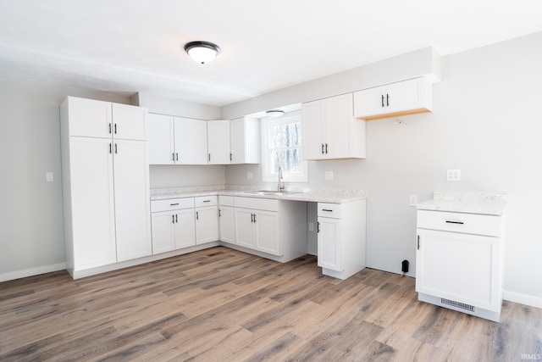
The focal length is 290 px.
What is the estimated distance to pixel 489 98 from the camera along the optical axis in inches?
104

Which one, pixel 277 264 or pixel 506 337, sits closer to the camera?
pixel 506 337

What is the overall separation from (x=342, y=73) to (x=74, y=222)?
347 cm

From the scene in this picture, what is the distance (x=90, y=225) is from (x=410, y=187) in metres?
3.62

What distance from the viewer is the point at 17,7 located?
79.5 inches

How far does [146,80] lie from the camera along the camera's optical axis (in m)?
3.54

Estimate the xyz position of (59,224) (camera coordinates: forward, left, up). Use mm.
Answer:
(3691, 2659, -544)

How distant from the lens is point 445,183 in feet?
9.53

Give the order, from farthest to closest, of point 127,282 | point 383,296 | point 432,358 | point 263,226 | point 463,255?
point 263,226
point 127,282
point 383,296
point 463,255
point 432,358

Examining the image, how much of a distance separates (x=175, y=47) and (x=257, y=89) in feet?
4.98

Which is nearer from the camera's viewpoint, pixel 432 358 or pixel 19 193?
pixel 432 358

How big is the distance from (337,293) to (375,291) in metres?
0.38

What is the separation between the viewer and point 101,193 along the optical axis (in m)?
3.46

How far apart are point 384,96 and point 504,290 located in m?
2.10

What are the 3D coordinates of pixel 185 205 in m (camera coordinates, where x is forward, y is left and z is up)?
(4.20, 1.23, -0.35)

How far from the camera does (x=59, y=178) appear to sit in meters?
3.69

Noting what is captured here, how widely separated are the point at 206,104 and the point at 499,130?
3.89 meters

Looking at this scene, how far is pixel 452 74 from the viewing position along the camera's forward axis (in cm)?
283

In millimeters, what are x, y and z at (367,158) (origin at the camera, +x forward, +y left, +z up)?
(3461, -1134, 260)

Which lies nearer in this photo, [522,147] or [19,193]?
[522,147]

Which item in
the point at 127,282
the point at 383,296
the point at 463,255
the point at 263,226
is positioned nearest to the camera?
the point at 463,255

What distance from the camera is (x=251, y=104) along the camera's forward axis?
4.43 metres

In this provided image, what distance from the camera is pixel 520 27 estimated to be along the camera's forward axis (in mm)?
2361
